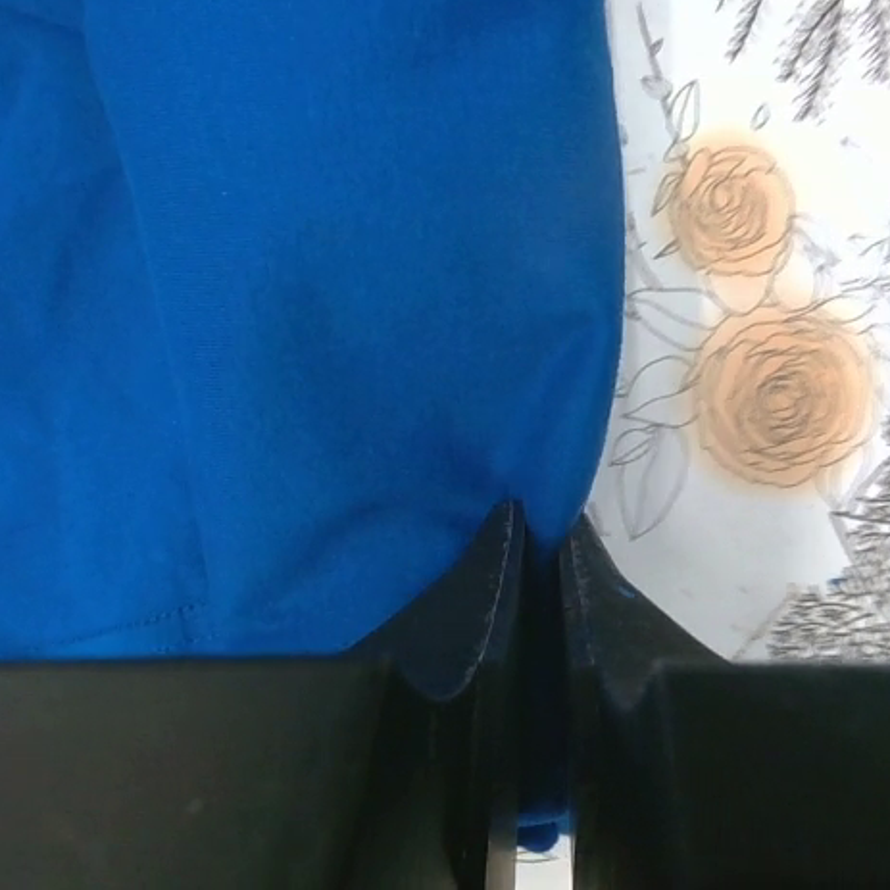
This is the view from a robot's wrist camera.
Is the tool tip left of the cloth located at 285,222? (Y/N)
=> N
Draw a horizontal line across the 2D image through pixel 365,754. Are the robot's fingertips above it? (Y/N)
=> Y.
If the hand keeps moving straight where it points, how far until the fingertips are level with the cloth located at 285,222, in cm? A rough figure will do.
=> Still 4cm.
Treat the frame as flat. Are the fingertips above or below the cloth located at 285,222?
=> The fingertips appear below the cloth located at 285,222 in the frame.
